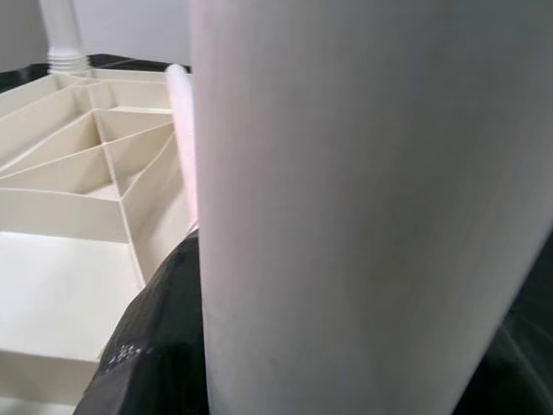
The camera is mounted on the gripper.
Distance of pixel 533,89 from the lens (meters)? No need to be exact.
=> Around 0.04 m.
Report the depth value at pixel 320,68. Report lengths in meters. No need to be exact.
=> Maybe 0.04 m.
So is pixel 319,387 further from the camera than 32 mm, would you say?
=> yep
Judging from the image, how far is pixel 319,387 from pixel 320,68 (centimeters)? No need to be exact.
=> My estimate is 4 cm.
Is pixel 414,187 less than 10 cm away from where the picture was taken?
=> yep
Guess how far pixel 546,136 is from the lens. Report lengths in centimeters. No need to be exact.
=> Estimated at 4 cm.
